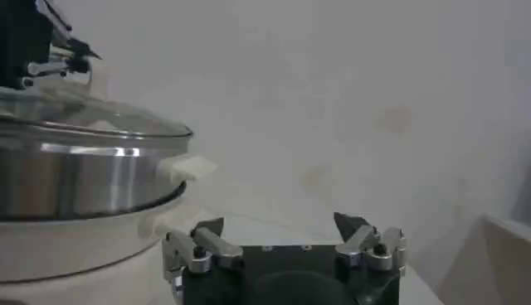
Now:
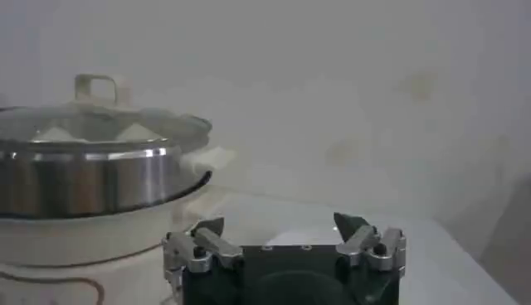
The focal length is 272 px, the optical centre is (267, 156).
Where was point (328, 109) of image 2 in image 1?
[307, 133]
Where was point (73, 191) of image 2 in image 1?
[17, 188]
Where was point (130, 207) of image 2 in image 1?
[88, 215]
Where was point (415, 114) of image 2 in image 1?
[389, 147]
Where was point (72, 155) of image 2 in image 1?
[24, 142]
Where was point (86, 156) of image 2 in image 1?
[42, 145]
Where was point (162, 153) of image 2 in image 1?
[135, 154]
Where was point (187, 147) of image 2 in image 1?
[164, 151]
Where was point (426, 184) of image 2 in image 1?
[394, 216]
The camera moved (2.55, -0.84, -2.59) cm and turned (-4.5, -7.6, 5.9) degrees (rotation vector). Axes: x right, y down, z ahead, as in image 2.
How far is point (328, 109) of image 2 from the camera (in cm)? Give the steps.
Same point in image 1: (307, 133)
Lens distortion: small
With the camera's turn undone = (307, 133) rotated by (4.5, 7.6, -5.9) degrees = (342, 104)
Shift in x = 342 - 328 = 14 px
Pixels from centre = 342 - 267 = 75 px
Depth = (focal length * move right - pixels from centre * move ahead) / shift = (272 * 2.55 - 75 * (-2.59)) / 14 = (693.6 - (-194.25)) / 14 = 887.85 / 14 = 63.4 cm
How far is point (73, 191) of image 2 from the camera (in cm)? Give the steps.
Same point in image 1: (17, 188)
Lens distortion: small
With the camera's turn undone = (17, 188) rotated by (4.5, 7.6, -5.9) degrees = (81, 185)
Shift in x = 81 - 73 = 8 px, too small to triangulate
Depth ~ 25.4 cm
